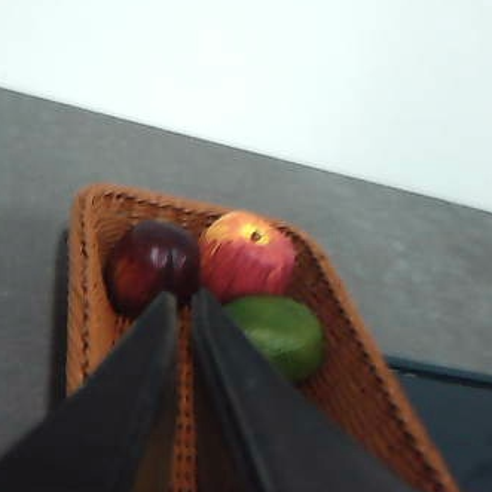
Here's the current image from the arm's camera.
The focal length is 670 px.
(1) What lateral correction lines the TCP up with the dark purple fruit at (152, 260) (cm)?
Solution: 2.2 left
(2) Give the straight-line distance between the basket at (88, 284) and the tool tip. In cm, please. Number only.
Solution: 27.2
(3) What's the offset between my fingertips and the green fruit at (278, 332), per axis of my own frame (cm)?
Solution: 5.6 right, 17.7 down, 24.2 forward
(4) how far is the red apple at (247, 254) away from the gripper tips
In cm, please. Number only.
Solution: 33.2
(5) What is the remaining forward travel for the fingers to reach the dark purple fruit at (152, 260) (cm)? Number only.
Solution: 27.5
